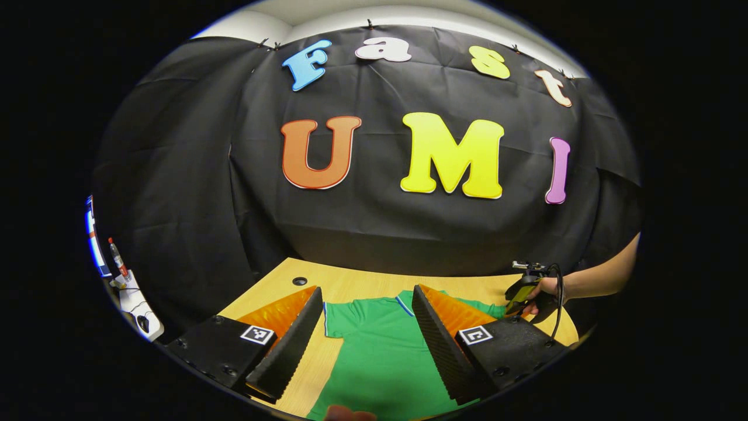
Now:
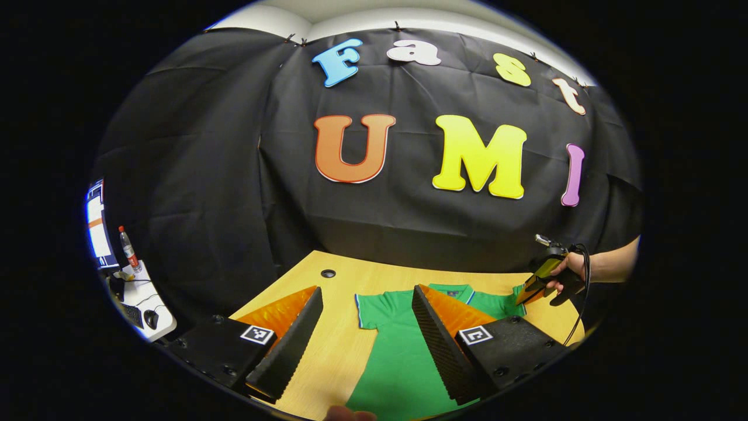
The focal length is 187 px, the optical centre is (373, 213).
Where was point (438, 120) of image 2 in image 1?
[405, 119]
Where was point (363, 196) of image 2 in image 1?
[330, 202]
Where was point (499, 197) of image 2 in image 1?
[474, 198]
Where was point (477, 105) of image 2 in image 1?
[449, 100]
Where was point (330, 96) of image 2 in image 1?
[297, 100]
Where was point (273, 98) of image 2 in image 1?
[243, 105]
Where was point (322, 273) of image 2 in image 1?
[294, 281]
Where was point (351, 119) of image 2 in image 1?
[316, 123]
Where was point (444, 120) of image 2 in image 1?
[411, 118]
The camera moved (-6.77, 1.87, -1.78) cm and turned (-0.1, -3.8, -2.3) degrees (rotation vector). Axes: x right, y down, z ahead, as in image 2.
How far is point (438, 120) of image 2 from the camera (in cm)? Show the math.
Same point in image 1: (405, 119)
Lens distortion: too large to triangulate
Depth by eye: about 52.9 cm
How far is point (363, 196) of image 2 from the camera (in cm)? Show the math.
Same point in image 1: (330, 202)
Lens distortion: small
Corrected for the turn = (330, 202) rotated by (0.1, 3.8, 2.3) degrees = (343, 200)
Shift in x = 343 - 363 = -20 px
Pixels from centre = 343 - 373 = -30 px
Depth = (focal length * move right - pixels from centre * move ahead) / shift = (187 * (-6.77) - (-30) * (-1.78)) / (-20) = (-1265.99 - 53.4) / (-20) = -1319.39 / (-20) = 66.0 cm
